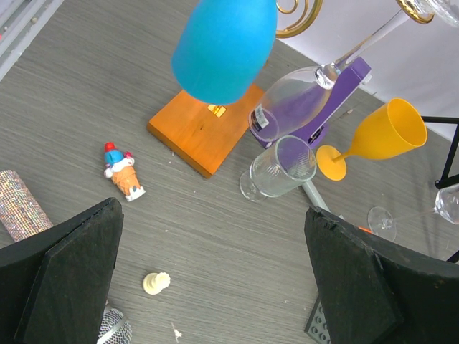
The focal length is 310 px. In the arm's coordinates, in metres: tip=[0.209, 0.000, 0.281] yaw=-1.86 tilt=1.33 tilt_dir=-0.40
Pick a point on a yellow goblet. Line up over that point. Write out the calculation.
Yellow goblet: at (391, 130)
Spot straight below the gripper: (126, 275)
Offset right in the image ~ 0.327 m
Offset up in the image ~ 0.198 m
Image right, in the arm's axes = (cos(yaw), sin(yaw)) = (cos(-1.86), sin(-1.86)) = (-0.285, -0.958)
Image up, in the arm's axes = (-sin(yaw), cos(yaw)) = (0.958, -0.285)
Move = offset right * image right + offset up * image up = 0.327 * (-0.285, -0.958) + 0.198 * (0.958, -0.285) = (0.096, -0.370) m
New position = tip + move = (0.209, 0.000) + (0.096, -0.370) = (0.305, -0.370) m
Length of the move = sqrt(0.096**2 + (-0.370)**2) = 0.382 m
Lined up before the move (within 0.02 m)? 0.382 >= 0.02, so no
